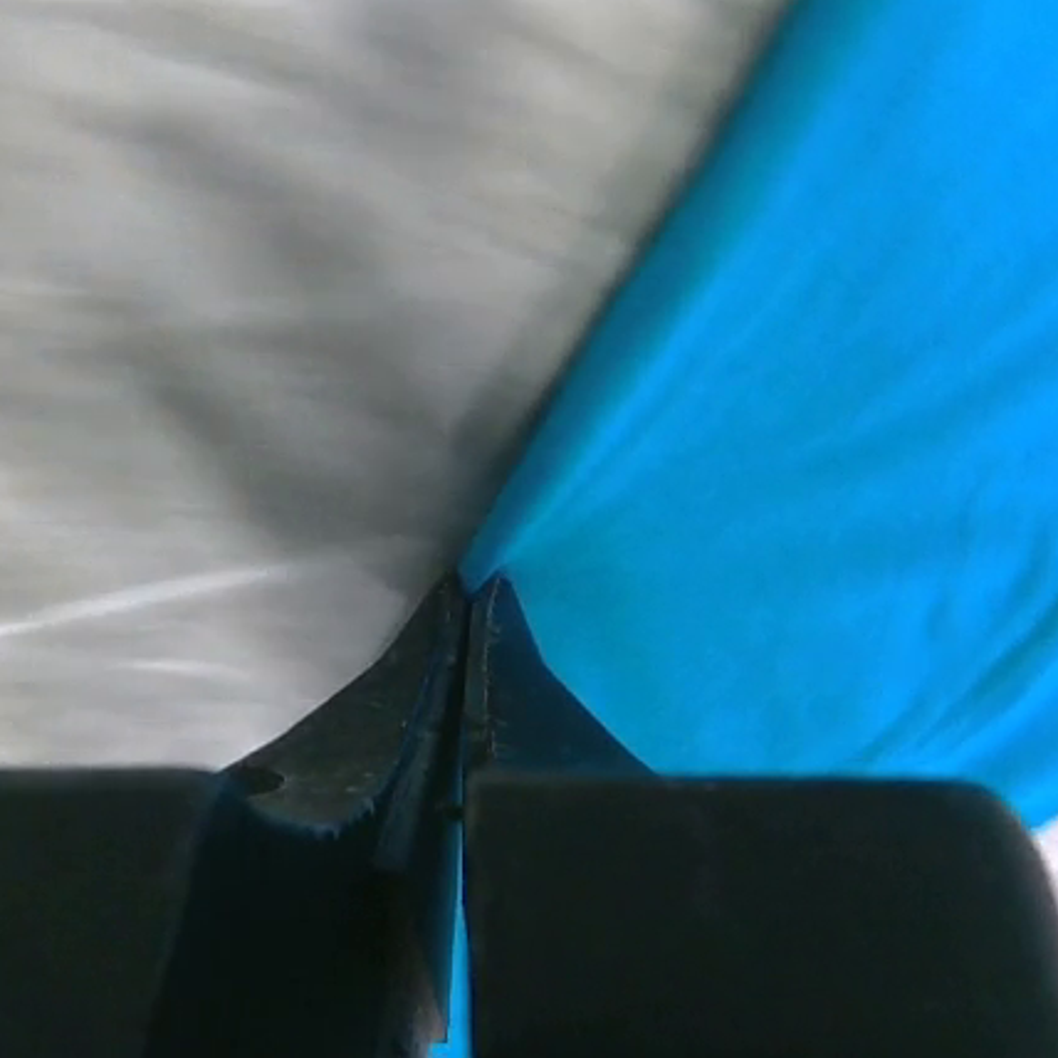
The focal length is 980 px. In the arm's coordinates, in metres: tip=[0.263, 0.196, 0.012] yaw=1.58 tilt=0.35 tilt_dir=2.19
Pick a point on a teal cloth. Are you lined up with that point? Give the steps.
Teal cloth: pixel (896, 483)
Going straight down, the gripper lands at: (467, 586)
Error right in the image ≈ 0.076 m
Error up in the image ≈ 0.003 m
Image right, in the arm's axes = (cos(yaw), sin(yaw)) = (cos(1.58), sin(1.58)) = (-0.009, 1.000)
Image up, in the arm's axes = (-sin(yaw), cos(yaw)) = (-1.000, -0.009)
Move = error right · image right + error up · image up = 0.076 · (-0.009, 1.000) + 0.003 · (-1.000, -0.009) = (-0.004, 0.076) m
New position = tip + move = (0.263, 0.196) + (-0.004, 0.076) = (0.259, 0.272) m
Length of the move = √((-0.004)² + 0.076²) = 0.076 m
Lined up (within 0.02 m)? 0.076 ≥ 0.02, so no
